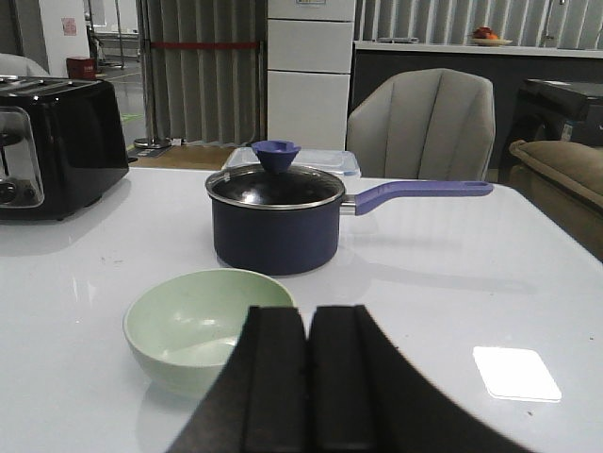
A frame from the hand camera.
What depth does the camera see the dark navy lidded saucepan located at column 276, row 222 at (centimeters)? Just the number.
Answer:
51.3
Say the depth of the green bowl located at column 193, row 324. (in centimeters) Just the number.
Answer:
45.1
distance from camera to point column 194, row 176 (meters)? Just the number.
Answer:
0.888
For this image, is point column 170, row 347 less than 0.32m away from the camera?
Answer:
No.
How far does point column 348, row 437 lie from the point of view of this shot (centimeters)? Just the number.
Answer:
7.7
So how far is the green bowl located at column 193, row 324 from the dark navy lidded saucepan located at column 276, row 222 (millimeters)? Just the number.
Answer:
139
